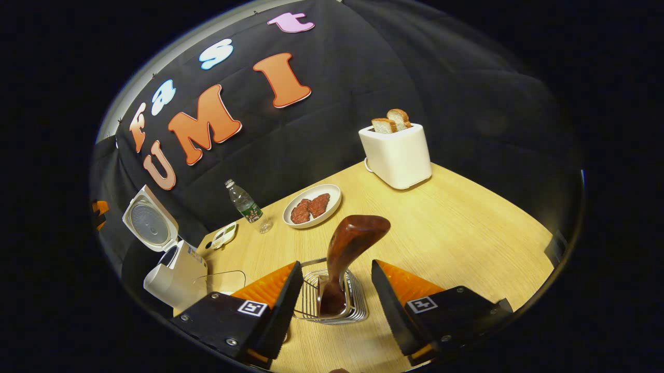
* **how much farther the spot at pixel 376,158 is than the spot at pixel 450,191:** 0.113 m.
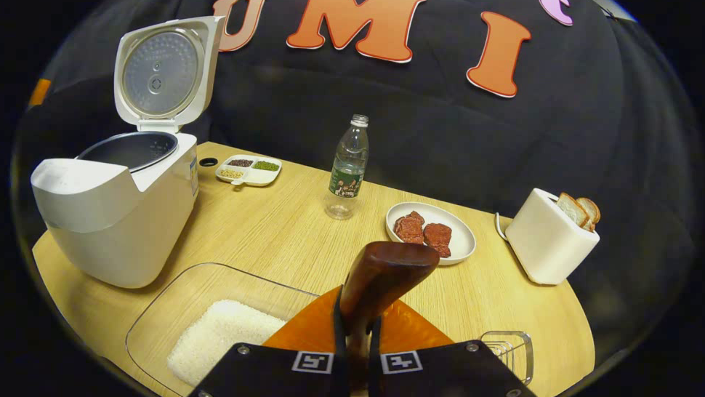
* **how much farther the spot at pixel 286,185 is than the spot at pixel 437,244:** 0.145 m.
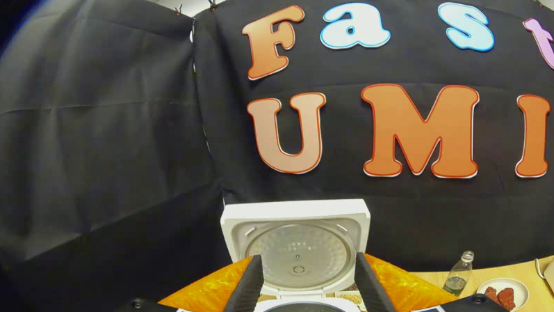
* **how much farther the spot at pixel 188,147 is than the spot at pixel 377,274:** 0.771 m.
